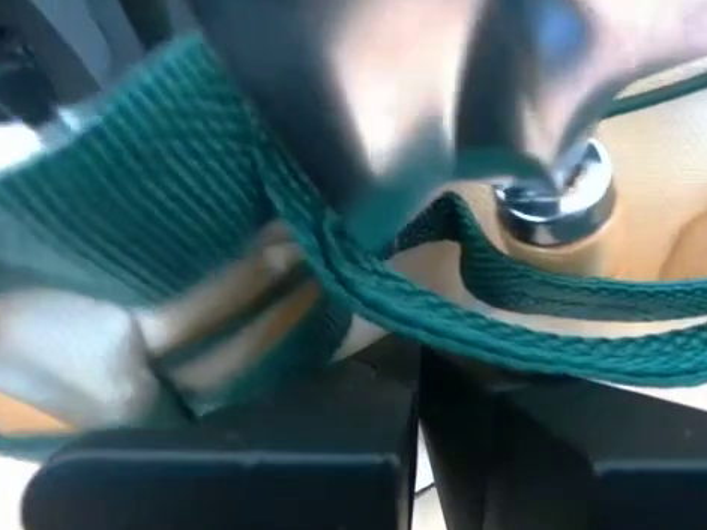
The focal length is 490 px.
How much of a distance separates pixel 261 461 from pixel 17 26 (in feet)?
0.344

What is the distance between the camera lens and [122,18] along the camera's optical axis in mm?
104

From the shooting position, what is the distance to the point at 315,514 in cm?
3.7

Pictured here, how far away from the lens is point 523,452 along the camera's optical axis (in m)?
0.054

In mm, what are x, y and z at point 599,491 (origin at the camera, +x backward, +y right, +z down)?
(-39, 20, 19)

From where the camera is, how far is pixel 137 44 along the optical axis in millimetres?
105

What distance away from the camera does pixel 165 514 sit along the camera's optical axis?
0.124 feet

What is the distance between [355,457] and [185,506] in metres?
0.014

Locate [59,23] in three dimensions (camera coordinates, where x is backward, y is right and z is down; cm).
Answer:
(-9.8, -5.8, -4.7)

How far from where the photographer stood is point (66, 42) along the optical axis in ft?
0.321

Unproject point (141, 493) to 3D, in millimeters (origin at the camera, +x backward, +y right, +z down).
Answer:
(-37, -16, 17)

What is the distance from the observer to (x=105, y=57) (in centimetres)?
10.1

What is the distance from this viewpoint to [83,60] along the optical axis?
98mm

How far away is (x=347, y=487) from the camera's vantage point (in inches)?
1.44
